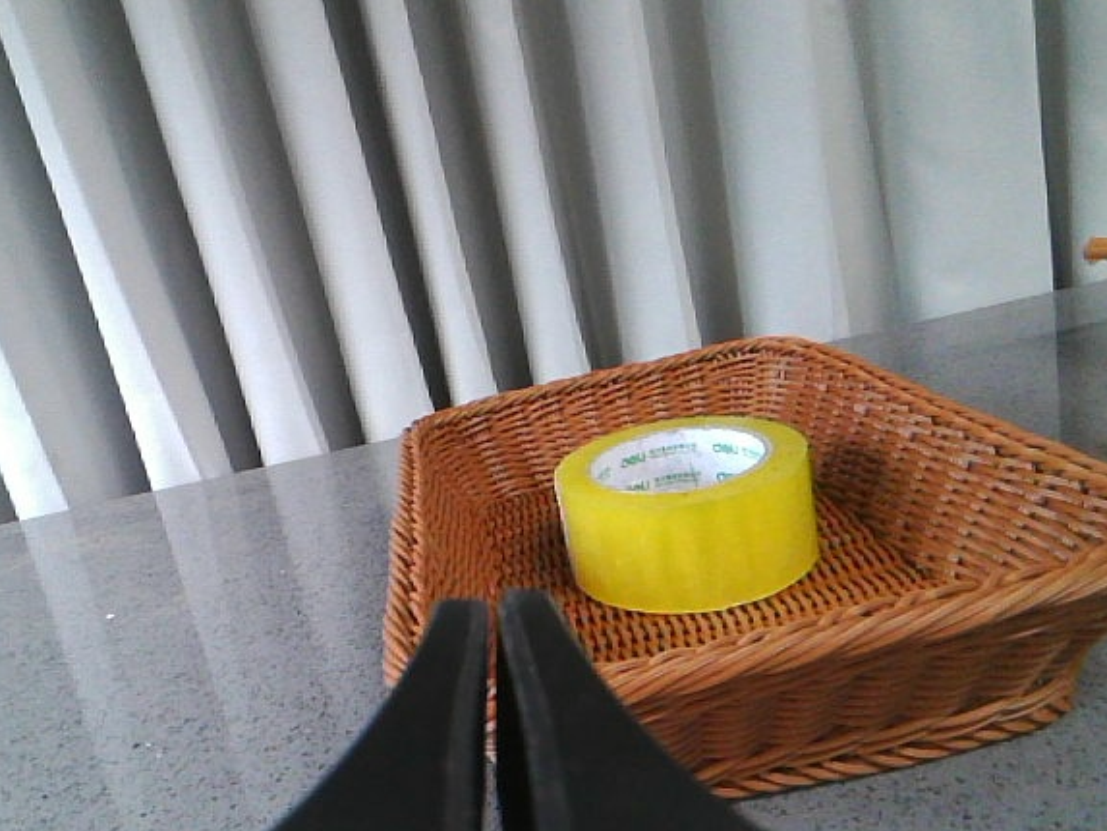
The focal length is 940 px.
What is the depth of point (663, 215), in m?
0.75
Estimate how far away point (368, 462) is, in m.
0.73
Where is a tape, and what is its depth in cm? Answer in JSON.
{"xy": [686, 515], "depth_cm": 37.7}
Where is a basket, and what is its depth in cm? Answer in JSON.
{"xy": [895, 636], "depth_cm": 25.6}
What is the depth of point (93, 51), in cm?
69.9
